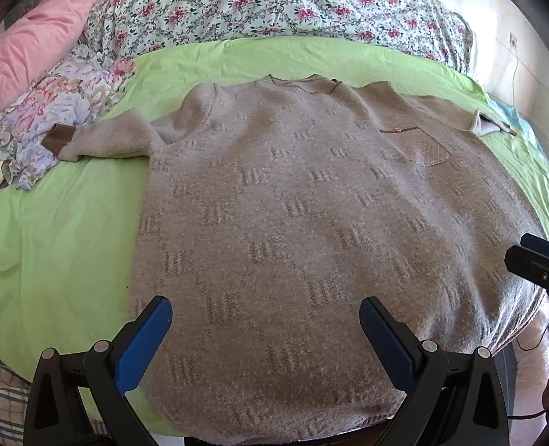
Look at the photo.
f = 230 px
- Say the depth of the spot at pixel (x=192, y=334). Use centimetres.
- 12.8 cm or so.
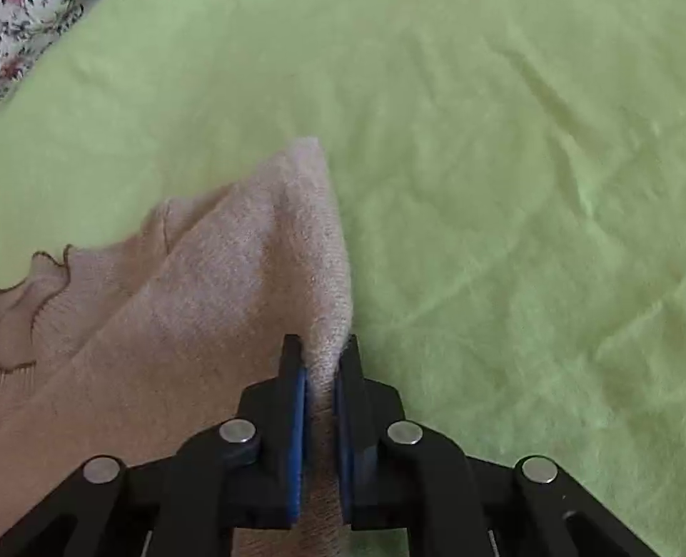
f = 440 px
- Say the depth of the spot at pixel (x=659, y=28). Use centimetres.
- 10.9 cm or so.
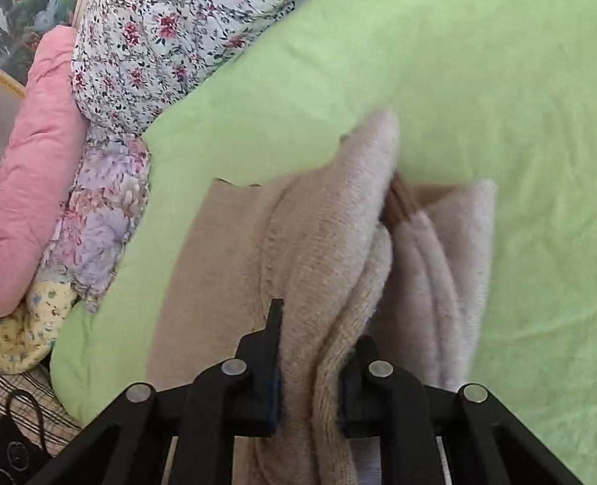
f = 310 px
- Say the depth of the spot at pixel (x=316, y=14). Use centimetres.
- 28.7 cm or so.
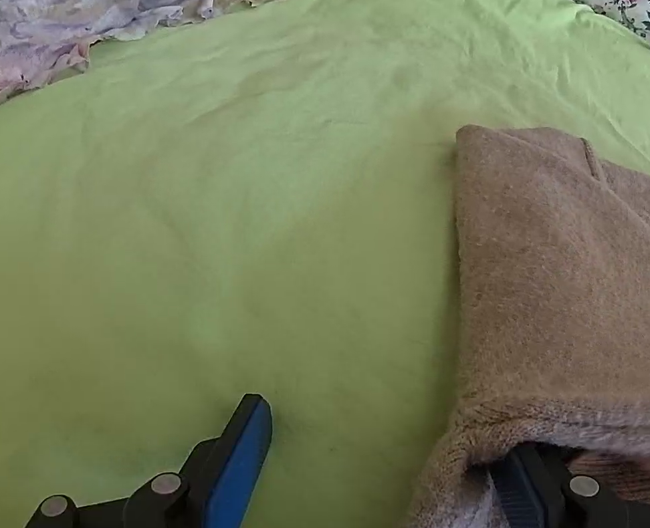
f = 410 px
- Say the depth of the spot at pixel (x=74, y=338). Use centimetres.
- 12.2 cm or so.
